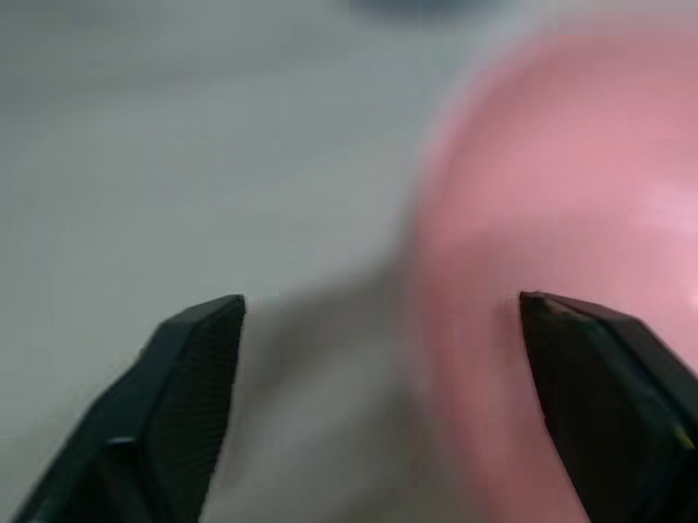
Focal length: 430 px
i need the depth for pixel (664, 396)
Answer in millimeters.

60 millimeters

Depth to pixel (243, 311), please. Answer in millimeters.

105 millimeters

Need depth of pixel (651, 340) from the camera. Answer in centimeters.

6.9 centimeters

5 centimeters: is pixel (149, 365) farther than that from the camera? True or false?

true

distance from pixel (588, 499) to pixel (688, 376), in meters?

0.027 meters

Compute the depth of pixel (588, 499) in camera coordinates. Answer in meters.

0.072 meters

